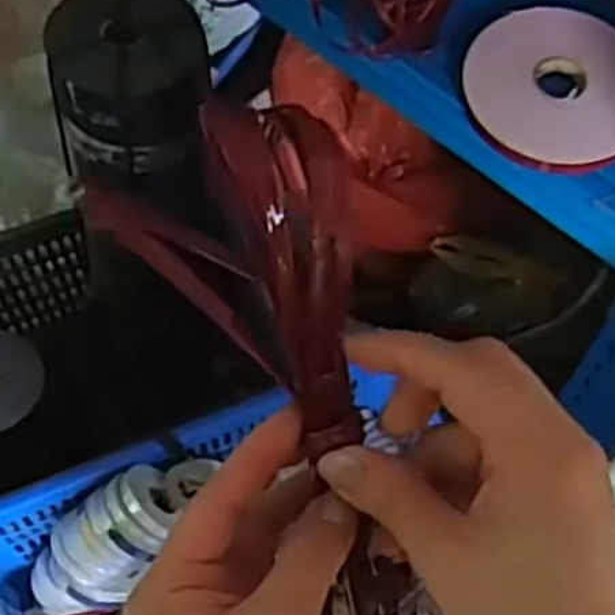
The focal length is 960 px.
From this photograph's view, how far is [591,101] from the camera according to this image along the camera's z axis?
0.741 metres

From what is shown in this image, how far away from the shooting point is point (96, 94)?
957 millimetres

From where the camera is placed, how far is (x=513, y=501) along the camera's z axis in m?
0.291

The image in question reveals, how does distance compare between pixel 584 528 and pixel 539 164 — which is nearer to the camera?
pixel 584 528

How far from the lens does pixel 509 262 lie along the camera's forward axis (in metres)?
1.374

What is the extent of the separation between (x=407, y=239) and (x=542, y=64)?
2.237ft

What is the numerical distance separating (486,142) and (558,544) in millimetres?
502

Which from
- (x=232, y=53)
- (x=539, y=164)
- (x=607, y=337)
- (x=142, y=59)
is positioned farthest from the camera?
(x=232, y=53)

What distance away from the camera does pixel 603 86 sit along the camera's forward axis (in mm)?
744

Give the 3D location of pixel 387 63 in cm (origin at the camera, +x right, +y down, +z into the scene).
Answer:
(6.5, -19.1, 77.8)

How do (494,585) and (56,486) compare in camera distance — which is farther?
(56,486)

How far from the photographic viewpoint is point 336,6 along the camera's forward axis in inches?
29.83

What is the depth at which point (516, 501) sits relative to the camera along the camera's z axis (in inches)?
11.45

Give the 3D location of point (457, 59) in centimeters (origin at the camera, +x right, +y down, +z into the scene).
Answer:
(11.8, -19.2, 76.7)

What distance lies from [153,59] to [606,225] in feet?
1.533

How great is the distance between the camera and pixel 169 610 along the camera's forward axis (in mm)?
308

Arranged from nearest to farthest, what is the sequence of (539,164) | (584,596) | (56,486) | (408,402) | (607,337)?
(584,596) → (408,402) → (539,164) → (607,337) → (56,486)

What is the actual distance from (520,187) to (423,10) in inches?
6.01

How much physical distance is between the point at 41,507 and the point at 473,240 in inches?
27.08

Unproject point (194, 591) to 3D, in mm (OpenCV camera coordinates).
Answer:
(-37, 93, 311)

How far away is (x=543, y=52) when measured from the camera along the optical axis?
0.758 metres

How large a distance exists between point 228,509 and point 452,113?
0.503 meters

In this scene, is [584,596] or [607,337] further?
[607,337]
